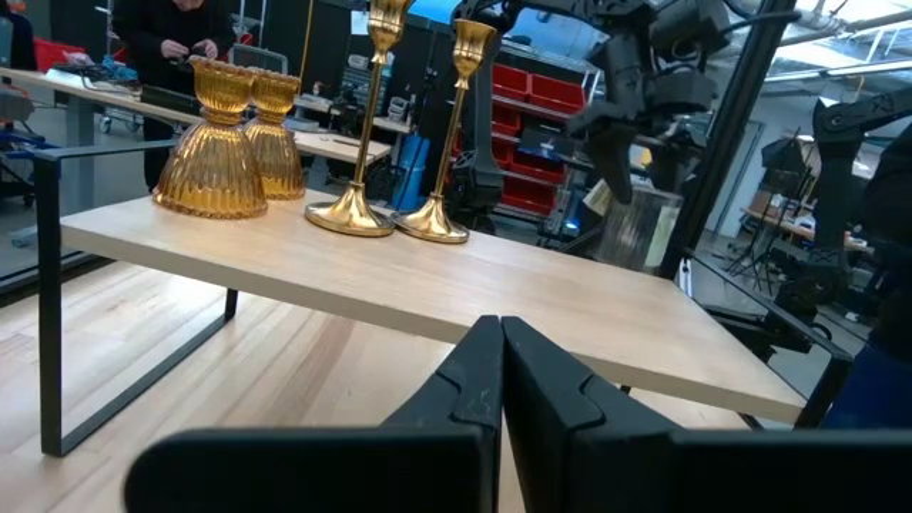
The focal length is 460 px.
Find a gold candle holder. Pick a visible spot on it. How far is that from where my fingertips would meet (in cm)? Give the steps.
Where the fingertips would meet: at (502, 341), depth ≈ 11.0 cm
Gold candle holder: at (210, 185), depth ≈ 28.8 cm
Ahead = object depth − fingertip depth = 28.8 − 11.0 = 17.8 cm
Right of the fingertips ≈ -16.7 cm
Down from the fingertips ≈ -6.6 cm
Straight-line distance = √(ahead² + right² + down²) = √(17.8² + (-16.7)² + (-6.6)²) = 25.3 cm
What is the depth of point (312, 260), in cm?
26.4
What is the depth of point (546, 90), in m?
4.619
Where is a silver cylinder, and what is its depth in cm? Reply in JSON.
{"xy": [641, 221], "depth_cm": 53.0}
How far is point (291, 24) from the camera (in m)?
4.608
